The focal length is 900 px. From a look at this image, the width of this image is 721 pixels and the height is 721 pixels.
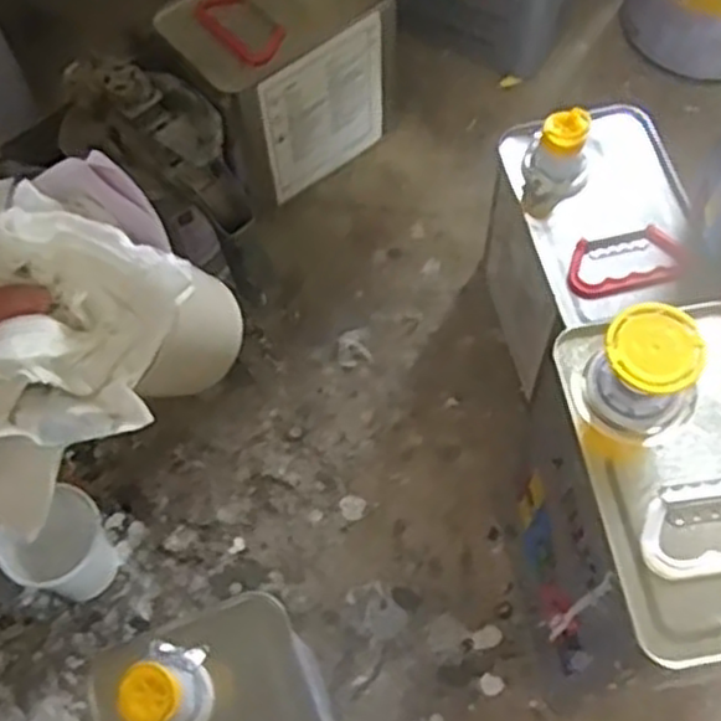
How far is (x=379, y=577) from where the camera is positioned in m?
0.656

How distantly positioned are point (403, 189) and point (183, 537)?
0.365 m

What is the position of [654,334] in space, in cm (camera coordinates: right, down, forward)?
(13.4, -1.2, 40.6)

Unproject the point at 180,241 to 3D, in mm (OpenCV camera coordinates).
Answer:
(-139, -92, 700)

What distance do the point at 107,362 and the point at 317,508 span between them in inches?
12.46

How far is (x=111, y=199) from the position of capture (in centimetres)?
41.7

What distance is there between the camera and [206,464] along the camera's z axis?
2.281 feet

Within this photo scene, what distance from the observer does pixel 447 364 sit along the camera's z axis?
2.404 ft

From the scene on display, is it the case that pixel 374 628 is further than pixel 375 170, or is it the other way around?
pixel 375 170

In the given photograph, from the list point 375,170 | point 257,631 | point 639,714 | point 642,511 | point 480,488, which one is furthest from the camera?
point 375,170

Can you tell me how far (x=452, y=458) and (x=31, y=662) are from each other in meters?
0.338

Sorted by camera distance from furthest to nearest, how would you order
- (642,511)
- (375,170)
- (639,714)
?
(375,170) → (639,714) → (642,511)

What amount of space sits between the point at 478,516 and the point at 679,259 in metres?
0.235

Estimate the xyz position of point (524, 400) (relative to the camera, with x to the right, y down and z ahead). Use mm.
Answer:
(130, 31, 709)

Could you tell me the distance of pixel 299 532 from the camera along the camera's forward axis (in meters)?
0.673

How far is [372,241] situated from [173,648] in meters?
0.416

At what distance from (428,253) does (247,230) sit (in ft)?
0.610

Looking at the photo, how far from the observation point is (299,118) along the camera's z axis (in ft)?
2.400

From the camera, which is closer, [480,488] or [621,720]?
[621,720]

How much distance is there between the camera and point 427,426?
70.8 centimetres

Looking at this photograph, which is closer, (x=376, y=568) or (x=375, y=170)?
(x=376, y=568)

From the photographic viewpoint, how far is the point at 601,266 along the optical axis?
592 mm

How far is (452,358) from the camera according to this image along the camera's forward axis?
28.91 inches
